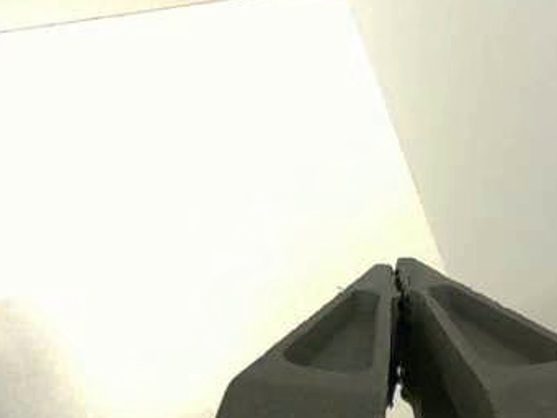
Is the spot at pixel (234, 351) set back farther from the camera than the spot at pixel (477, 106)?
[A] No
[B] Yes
B
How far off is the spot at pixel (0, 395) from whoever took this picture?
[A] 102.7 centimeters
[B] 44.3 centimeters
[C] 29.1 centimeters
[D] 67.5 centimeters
B
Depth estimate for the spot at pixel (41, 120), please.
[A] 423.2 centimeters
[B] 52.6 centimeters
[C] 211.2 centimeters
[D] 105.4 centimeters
B
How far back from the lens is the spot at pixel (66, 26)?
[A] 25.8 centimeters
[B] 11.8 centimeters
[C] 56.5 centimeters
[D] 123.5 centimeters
C
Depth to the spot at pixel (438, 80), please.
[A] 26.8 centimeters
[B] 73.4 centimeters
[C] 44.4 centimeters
C
